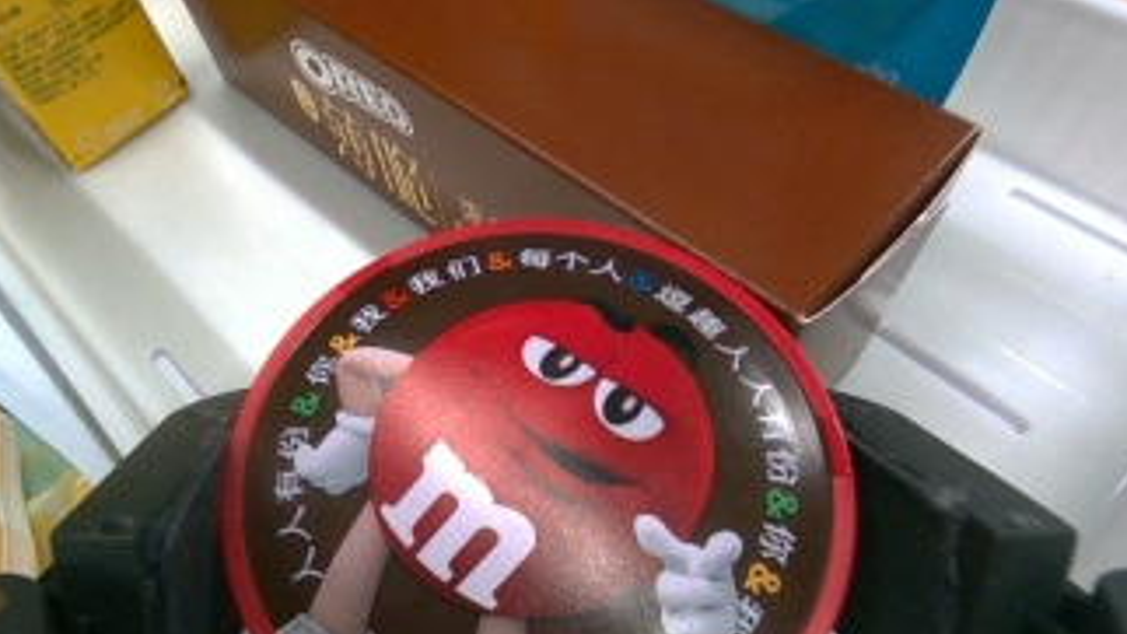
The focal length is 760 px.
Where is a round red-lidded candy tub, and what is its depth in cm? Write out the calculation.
Location: (537, 513)
Opposite edges: (225, 516), (852, 516)
Size in pixels = 852 - 225 = 627 px
True size ≈ 6.4 cm
Depth = focal length · true size / size in pixels = 760 · 6.4 / 627 = 7.8 cm
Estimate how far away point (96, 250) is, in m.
0.203
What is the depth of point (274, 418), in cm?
8.4
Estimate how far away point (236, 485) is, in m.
0.081
